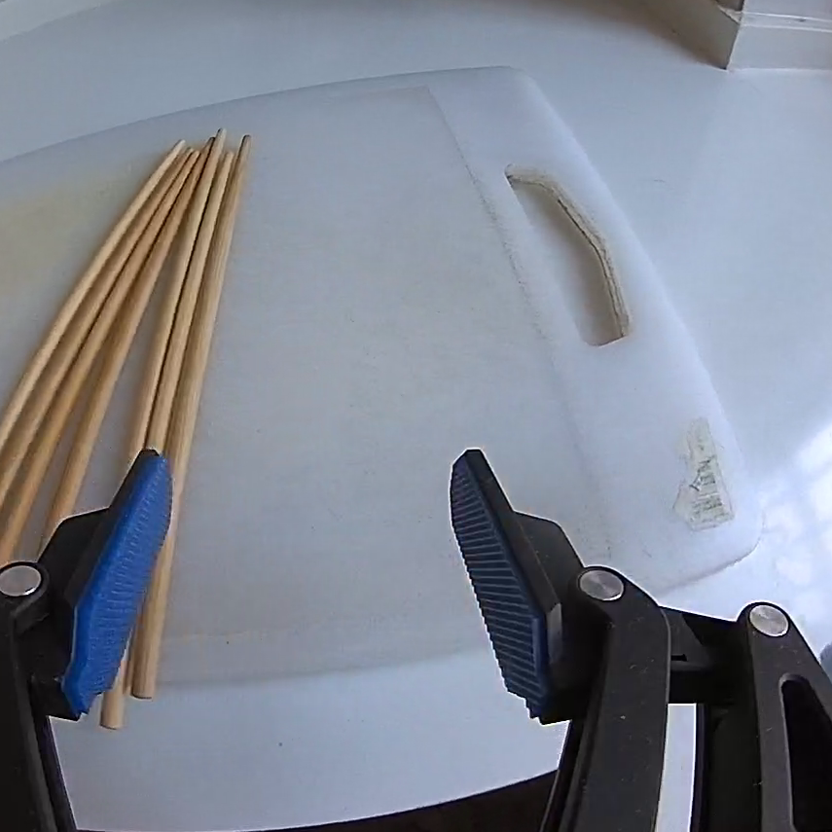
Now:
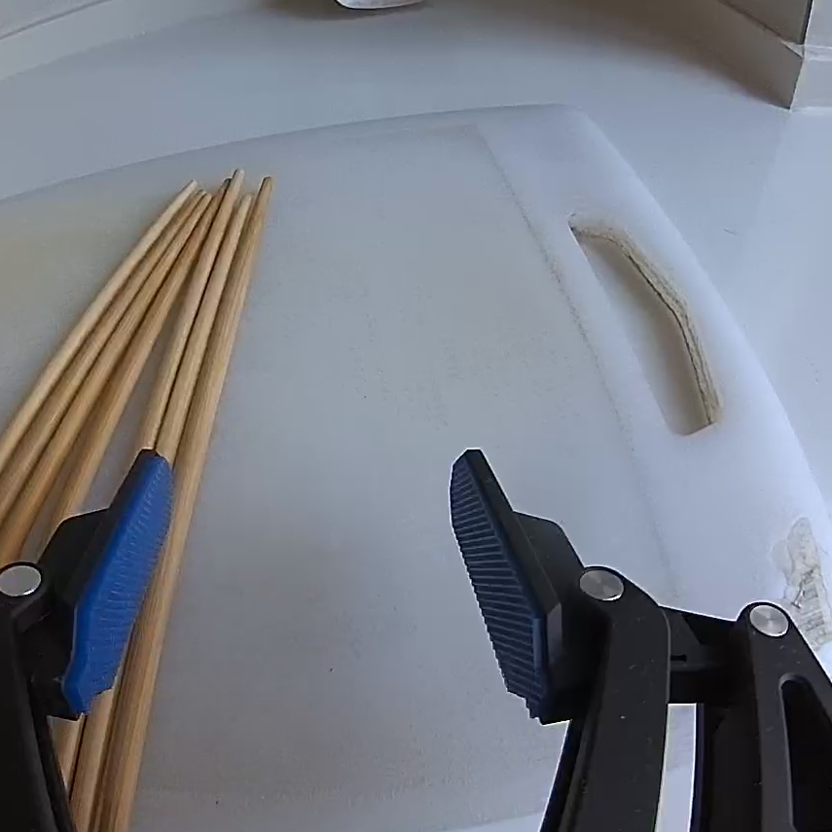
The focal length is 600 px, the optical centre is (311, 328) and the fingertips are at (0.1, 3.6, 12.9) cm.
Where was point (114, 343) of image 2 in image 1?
[116, 293]
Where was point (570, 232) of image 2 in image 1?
[506, 179]
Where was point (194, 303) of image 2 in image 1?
[186, 252]
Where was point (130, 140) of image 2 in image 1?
[118, 104]
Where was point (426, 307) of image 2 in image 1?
[383, 249]
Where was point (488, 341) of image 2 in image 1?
[434, 275]
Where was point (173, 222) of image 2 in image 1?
[164, 180]
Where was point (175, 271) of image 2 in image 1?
[168, 226]
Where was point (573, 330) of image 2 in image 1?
[506, 263]
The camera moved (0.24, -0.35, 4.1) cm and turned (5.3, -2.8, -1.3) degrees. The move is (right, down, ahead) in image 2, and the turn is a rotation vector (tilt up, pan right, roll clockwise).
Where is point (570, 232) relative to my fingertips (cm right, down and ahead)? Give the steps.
Match in image 1: (506, 179)
Lens distortion: too large to triangulate
Estimated depth: about 20.4 cm
Right of the camera: about 9.5 cm
Down from the camera: about -3.6 cm
From the fingertips = (right, down, depth) - fingertips = (9.5, -3.6, 20.4) - (0.1, 3.6, 12.9) = (9.4, -7.2, 7.5) cm
If I closed now, would that point be between the fingertips? no
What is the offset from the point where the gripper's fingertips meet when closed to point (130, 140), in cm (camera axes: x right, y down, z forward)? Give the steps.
Match in image 1: (118, 104)
Lens distortion: too large to triangulate
Estimated depth: about 31.6 cm
Right of the camera: about -10.2 cm
Down from the camera: about -10.6 cm
From the fingertips = (right, down, depth) - fingertips = (-10.2, -10.6, 31.6) - (0.1, 3.6, 12.9) = (-10.3, -14.2, 18.7) cm
If I closed now, would that point be between the fingertips? no
